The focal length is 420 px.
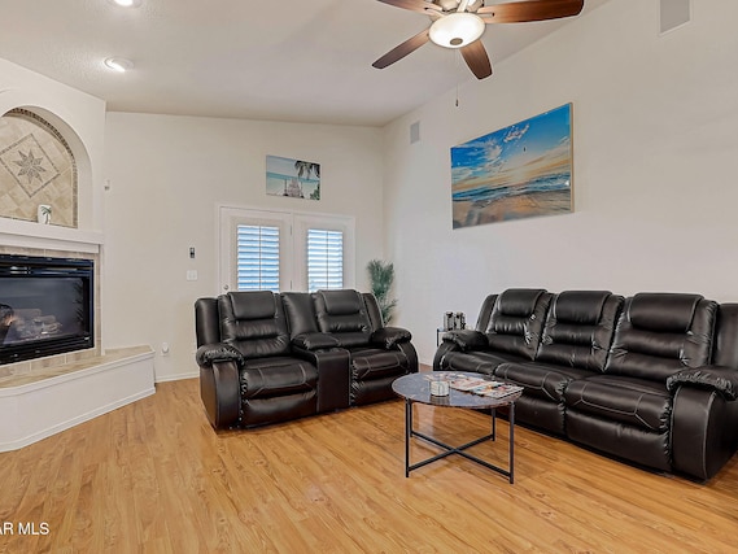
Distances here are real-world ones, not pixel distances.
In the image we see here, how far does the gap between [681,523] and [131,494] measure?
2.91 m

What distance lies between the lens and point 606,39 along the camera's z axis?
3.67 metres

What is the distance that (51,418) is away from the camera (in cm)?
340

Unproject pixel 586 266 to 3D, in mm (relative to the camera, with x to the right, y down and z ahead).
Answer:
(2027, -97, 3899)

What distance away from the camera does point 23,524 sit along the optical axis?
2145 millimetres

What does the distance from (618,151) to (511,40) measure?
1.53 metres

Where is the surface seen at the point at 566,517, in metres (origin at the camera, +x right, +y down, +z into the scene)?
(1.00, 1.22, 2.13)

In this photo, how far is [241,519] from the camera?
2.16m

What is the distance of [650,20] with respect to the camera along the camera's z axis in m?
3.36

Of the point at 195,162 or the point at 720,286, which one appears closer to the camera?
the point at 720,286

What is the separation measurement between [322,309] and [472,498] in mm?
2589

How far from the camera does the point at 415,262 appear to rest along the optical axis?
6.04 m

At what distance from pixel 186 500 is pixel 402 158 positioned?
5.16 metres

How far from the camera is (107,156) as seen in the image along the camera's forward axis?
4800 millimetres

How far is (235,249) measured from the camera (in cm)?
553

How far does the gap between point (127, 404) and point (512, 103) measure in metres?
5.03

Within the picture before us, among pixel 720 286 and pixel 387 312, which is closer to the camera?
pixel 720 286

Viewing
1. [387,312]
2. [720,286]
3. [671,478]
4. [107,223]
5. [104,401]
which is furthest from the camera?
[387,312]

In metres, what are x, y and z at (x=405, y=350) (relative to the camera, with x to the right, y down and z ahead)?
(0.37, 0.74, 4.25)

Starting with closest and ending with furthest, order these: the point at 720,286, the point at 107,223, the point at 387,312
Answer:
the point at 720,286 → the point at 107,223 → the point at 387,312

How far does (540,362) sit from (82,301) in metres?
4.49

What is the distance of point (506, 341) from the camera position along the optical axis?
12.9 ft

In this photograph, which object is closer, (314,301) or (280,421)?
(280,421)
